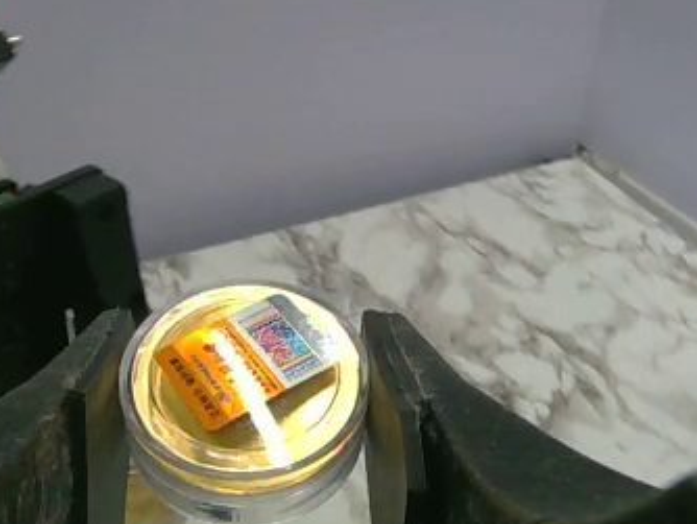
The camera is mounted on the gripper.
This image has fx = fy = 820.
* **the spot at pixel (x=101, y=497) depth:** 4.4 in
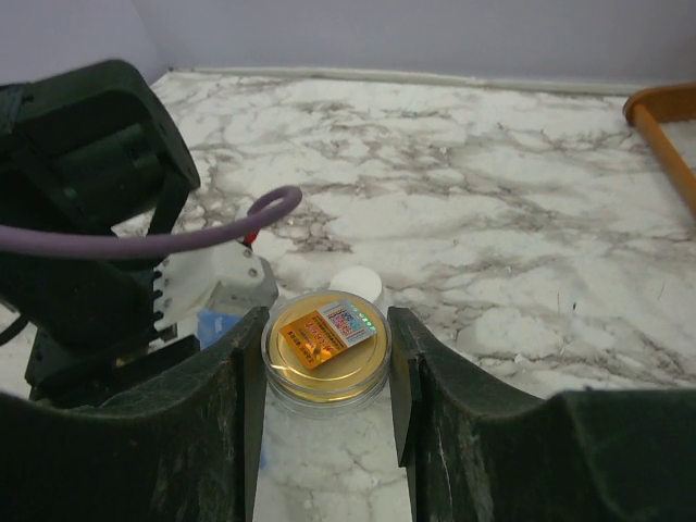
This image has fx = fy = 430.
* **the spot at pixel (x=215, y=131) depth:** 25.5 in
